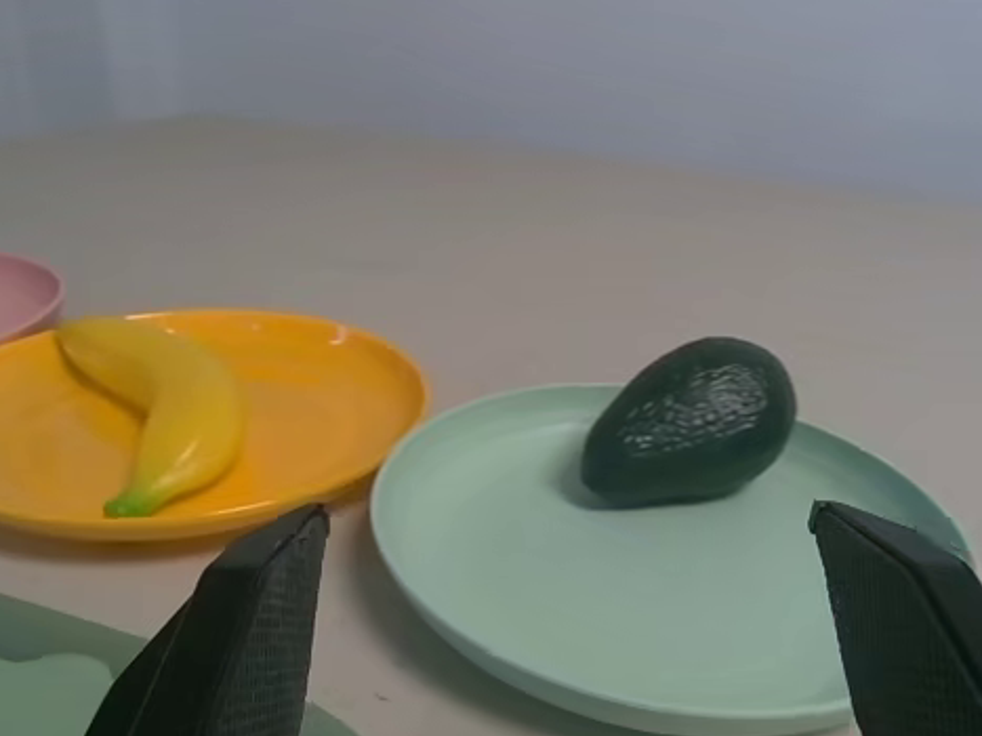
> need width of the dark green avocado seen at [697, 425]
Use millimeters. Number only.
51
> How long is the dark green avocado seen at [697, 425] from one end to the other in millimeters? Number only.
81
